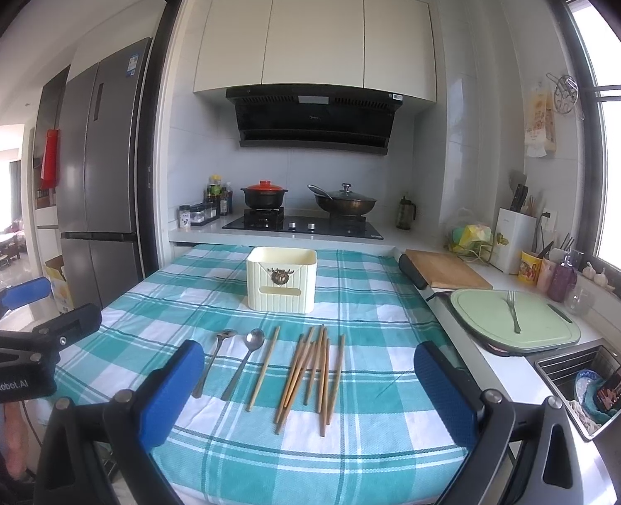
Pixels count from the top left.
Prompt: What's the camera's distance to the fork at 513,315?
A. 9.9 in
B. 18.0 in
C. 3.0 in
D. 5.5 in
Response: B

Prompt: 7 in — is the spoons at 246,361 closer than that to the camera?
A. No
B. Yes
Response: A

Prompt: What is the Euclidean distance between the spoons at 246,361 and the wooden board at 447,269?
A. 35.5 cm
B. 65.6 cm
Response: B

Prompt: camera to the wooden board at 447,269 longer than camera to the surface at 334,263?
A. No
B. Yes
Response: A

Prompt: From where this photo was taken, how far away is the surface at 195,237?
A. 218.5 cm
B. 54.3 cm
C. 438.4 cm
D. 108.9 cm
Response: D

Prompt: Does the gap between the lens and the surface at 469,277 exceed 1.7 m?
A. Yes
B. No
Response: B

